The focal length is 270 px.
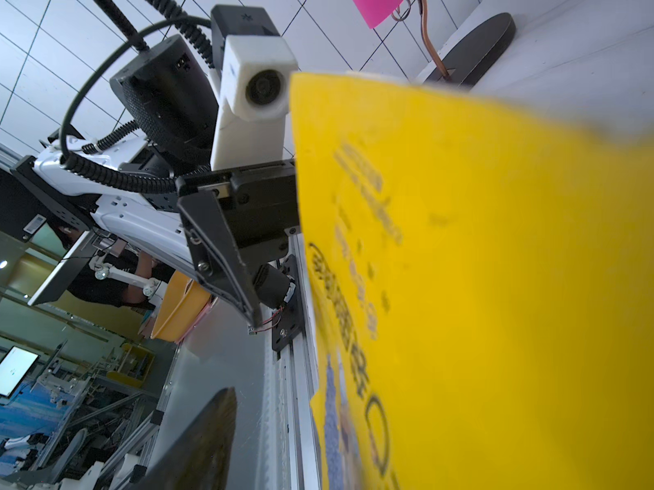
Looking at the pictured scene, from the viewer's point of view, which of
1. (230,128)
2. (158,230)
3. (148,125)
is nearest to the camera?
(230,128)

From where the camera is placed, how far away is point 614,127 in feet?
0.760

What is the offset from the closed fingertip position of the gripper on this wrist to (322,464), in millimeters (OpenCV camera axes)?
(-2, 145, 167)

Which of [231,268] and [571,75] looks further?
[571,75]

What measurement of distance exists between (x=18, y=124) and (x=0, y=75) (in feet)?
0.278

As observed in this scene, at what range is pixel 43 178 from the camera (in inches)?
13.27

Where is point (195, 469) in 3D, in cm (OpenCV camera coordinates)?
(-3.1, 5.0, 6.4)

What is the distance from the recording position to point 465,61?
1.484ft

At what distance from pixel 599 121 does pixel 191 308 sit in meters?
0.917

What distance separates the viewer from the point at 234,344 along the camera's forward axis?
572 millimetres

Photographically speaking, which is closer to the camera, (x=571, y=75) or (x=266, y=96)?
(x=266, y=96)

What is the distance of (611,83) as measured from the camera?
0.265m

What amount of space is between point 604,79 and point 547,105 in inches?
1.69

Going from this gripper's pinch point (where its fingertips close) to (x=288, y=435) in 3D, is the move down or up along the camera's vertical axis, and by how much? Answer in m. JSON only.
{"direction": "down", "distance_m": 0.162}

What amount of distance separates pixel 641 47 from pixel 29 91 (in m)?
0.942

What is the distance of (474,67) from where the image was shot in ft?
1.387

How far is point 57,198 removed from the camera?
13.95 inches

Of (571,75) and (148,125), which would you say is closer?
(148,125)

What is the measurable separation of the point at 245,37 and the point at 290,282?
399mm

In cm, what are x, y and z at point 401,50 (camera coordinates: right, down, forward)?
(16.9, -41.7, 63.5)

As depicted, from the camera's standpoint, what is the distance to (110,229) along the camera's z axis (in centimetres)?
40.4

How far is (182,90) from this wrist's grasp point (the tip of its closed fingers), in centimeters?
21.5

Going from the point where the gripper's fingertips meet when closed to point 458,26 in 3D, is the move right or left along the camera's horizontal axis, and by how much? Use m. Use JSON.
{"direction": "right", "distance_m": 0.300}

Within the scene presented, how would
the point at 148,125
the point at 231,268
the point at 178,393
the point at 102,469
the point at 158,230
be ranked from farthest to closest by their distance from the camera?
the point at 102,469
the point at 178,393
the point at 158,230
the point at 148,125
the point at 231,268

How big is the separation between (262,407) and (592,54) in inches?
21.94

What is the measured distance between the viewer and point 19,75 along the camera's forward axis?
518 mm

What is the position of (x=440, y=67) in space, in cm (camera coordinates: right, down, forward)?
(18.8, -27.7, 46.5)
